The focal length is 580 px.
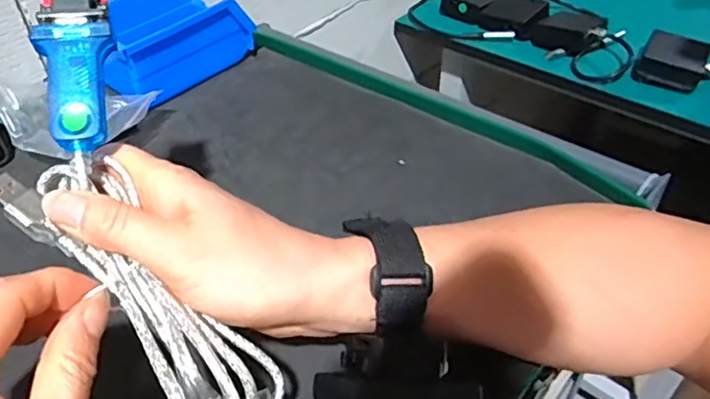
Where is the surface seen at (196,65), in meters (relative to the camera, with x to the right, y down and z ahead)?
(-0.146, -0.124, 0.521)

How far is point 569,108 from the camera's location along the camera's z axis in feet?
2.768

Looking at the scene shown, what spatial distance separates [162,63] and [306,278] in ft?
1.080

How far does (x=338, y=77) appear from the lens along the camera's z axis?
1.750 ft

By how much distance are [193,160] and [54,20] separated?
217 mm

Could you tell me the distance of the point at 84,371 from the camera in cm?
20.0

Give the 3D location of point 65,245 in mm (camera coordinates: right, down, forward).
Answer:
(-122, 19, 236)

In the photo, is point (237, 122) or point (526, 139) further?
point (237, 122)

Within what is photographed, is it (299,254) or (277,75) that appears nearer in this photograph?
(299,254)

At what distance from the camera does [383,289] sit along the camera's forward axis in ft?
0.833

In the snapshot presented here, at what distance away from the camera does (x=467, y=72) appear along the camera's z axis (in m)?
0.920

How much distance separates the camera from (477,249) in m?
0.278

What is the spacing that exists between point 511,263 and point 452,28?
64.8 centimetres

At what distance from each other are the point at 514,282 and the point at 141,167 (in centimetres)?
17.6

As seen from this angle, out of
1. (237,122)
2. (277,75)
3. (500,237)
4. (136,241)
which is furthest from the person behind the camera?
(277,75)

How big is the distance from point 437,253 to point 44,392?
0.549 ft

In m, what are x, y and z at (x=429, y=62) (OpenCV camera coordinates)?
(0.117, -0.220, 0.945)

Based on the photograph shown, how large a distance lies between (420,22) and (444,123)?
442 mm

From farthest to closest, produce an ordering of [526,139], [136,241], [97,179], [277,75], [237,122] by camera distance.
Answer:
[277,75] > [237,122] > [526,139] > [97,179] > [136,241]

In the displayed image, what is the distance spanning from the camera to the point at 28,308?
0.639ft

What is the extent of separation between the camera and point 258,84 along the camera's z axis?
1.766 feet

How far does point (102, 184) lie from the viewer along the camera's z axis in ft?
0.843

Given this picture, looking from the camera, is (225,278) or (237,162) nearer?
(225,278)
